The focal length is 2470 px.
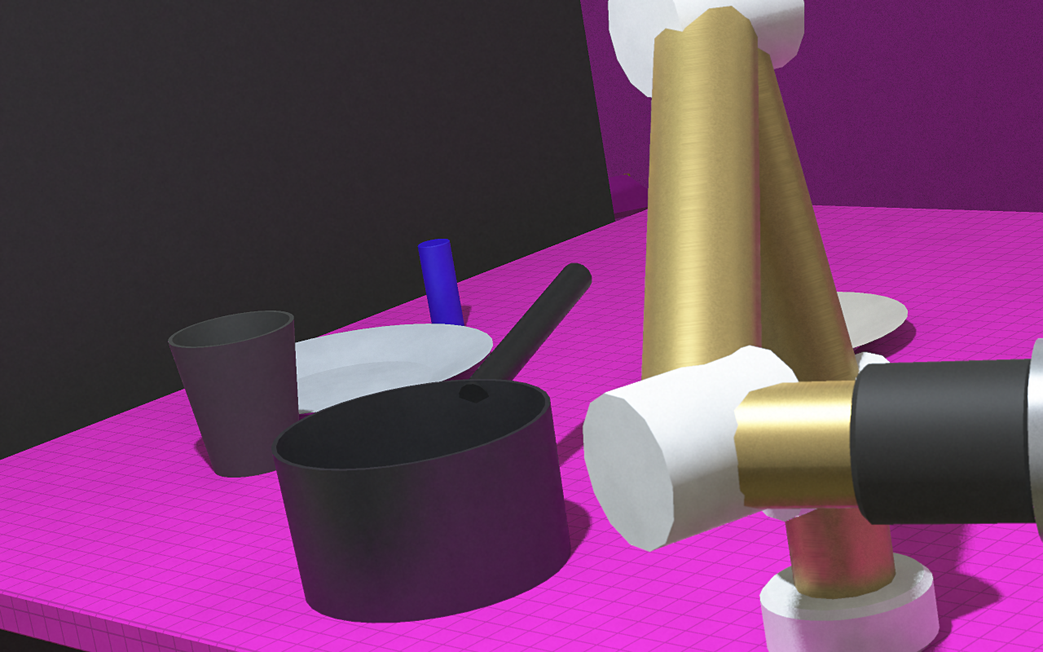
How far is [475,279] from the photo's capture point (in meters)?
2.258

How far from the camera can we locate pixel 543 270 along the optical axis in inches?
88.36

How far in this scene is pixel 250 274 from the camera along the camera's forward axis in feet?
7.215

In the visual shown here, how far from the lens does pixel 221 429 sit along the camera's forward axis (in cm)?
175.6

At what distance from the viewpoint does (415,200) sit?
2.333 m

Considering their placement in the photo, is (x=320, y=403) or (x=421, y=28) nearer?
(x=320, y=403)

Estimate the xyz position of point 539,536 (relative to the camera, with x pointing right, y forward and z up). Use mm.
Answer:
(11, 1451, -124)

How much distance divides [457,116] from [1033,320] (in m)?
0.725

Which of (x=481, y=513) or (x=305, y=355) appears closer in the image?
(x=481, y=513)

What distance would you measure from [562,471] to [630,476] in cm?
63.3

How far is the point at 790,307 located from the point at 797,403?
0.754 ft

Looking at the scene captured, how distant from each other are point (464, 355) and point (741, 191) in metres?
0.831

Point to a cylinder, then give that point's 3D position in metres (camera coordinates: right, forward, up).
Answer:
(441, 282), at (-0.067, 2.058, 0.036)

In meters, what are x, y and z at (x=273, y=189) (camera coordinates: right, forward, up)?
(-0.222, 2.212, 0.122)

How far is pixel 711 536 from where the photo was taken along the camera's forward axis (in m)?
1.485

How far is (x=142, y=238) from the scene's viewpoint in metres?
2.114

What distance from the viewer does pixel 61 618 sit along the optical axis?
5.132 feet
